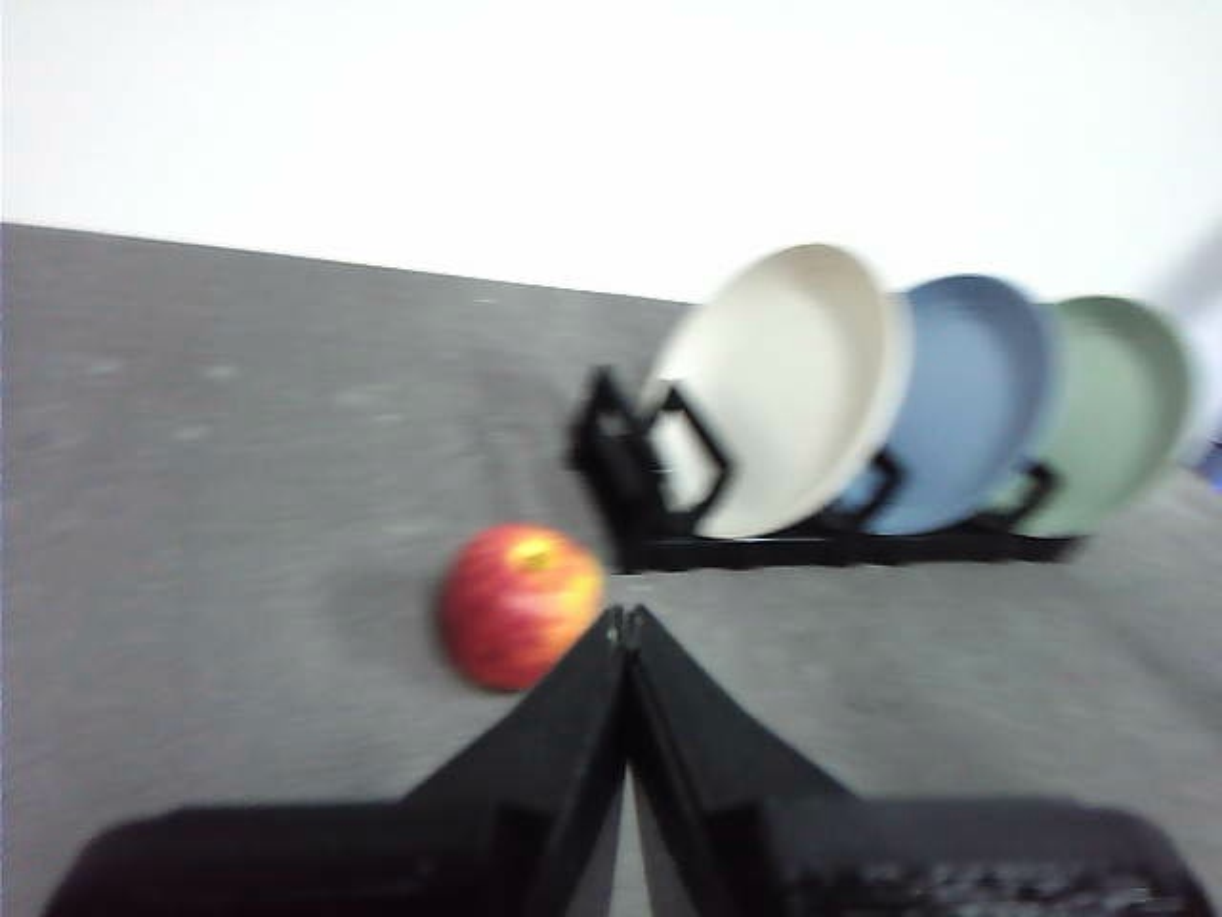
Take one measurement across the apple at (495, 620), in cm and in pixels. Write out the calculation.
Real size ~ 8.3 cm
Opposite edges: (454, 667), (569, 537)
Size in the image = sqrt((569 - 454)**2 + (667 - 537)**2) = 174 px
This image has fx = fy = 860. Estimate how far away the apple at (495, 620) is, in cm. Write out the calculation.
Depth = focal length * real size / size in the image = 860 * 8.3 / 174 = 41.0 cm
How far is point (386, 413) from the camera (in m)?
0.591
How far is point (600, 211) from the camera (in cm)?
82.3
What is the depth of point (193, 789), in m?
0.340
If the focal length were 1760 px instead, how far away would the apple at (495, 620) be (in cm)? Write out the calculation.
Depth = focal length * real size / size in the image = 1760 * 8.3 / 174 = 84.0 cm
